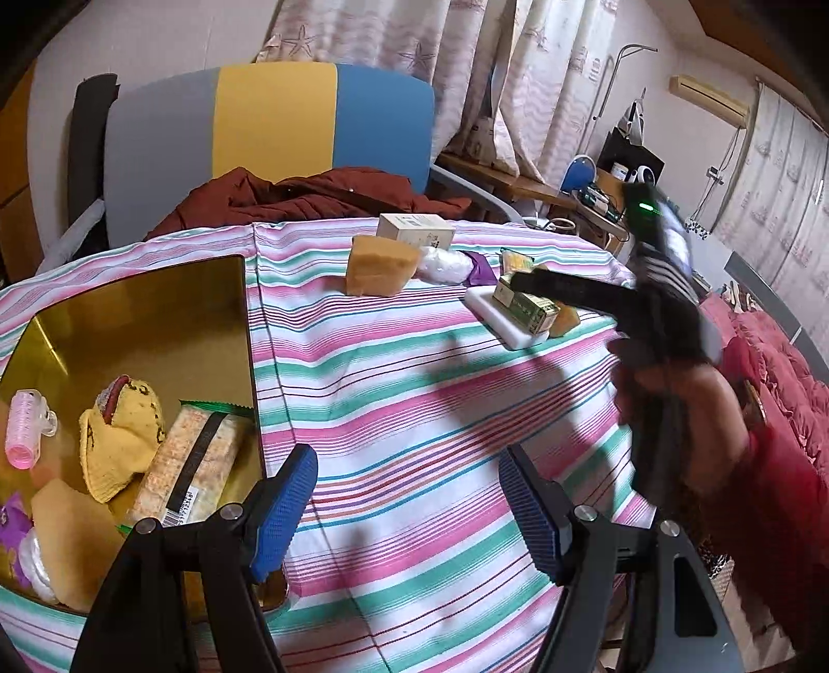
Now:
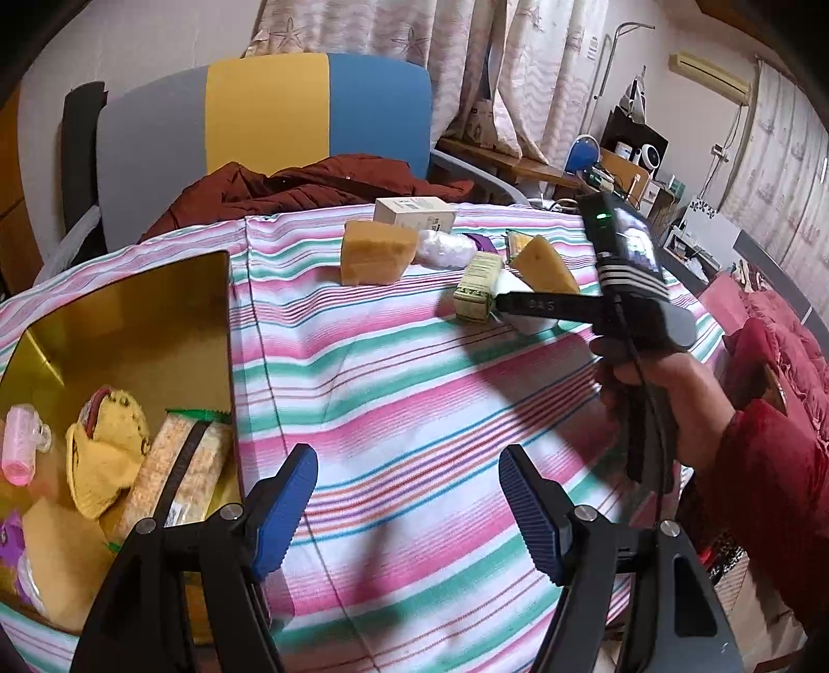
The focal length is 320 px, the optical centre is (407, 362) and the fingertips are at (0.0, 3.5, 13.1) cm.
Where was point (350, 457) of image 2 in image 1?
[354, 452]
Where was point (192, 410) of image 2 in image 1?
[206, 403]
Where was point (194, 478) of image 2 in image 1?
[210, 464]
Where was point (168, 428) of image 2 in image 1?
[183, 418]
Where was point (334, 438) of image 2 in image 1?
[340, 434]
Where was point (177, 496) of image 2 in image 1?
[194, 481]
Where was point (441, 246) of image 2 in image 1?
[439, 262]
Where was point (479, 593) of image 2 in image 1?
[471, 577]
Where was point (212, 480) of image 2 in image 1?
[227, 468]
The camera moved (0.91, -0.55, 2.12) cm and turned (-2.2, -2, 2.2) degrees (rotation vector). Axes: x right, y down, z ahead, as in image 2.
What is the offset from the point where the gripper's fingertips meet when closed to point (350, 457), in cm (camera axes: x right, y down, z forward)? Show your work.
Match in image 1: (354, 452)
Lens distortion: small
Corrected for the turn = (354, 452) rotated by (2.2, 2, -2.2) degrees = (369, 440)
Shift in x = 369 - 350 = 19 px
Pixels from centre = 369 - 407 = -38 px
Depth = (focal length * move right - pixels from centre * move ahead) / shift = (320 * 0.91 - (-38) * 2.12) / 19 = (291.2 - (-80.56)) / 19 = 371.76 / 19 = 19.6 cm
Right of the camera: about -3.6 cm
Down from the camera: about 6.1 cm
Offset = (right, down, depth) - fingertips = (-3.6, 6.1, 19.6) - (0.0, 3.5, 13.1) = (-3.6, 2.6, 6.5) cm
Would the fingertips close on that exact spot? no
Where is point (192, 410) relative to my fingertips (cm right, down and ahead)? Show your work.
Match in image 1: (206, 403)
Lens distortion: too large to triangulate
Depth by eye: about 16.3 cm
Right of the camera: about -13.2 cm
Down from the camera: about 3.0 cm
Offset = (right, down, depth) - fingertips = (-13.2, 3.0, 16.3) - (0.0, 3.5, 13.1) = (-13.2, -0.5, 3.2) cm
Would the fingertips close on that exact spot? no
